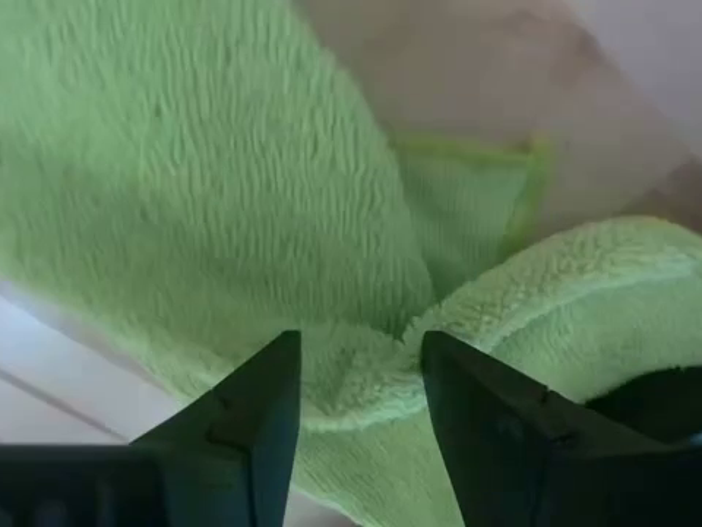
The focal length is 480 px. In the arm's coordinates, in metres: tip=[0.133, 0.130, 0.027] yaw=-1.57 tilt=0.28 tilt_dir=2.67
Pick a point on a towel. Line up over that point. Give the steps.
Towel: pixel (132, 145)
Where the gripper would land: (368, 291)
Error right in the image ≈ -0.059 m
Error up in the image ≈ 0.036 m
Image right, in the arm's axes = (cos(yaw), sin(yaw)) = (cos(-1.57), sin(-1.57)) = (0.001, -1.000)
Image up, in the arm's axes = (-sin(yaw), cos(yaw)) = (1.000, 0.001)
Move = error right · image right + error up · image up = -0.059 · (0.001, -1.000) + 0.036 · (1.000, 0.001) = (0.036, 0.059) m
New position = tip + move = (0.133, 0.130) + (0.036, 0.059) = (0.169, 0.189) m
Length of the move = √(0.036² + 0.059²) = 0.069 m
Already lined up (within 0.02 m)? 0.069 ≥ 0.02, so no
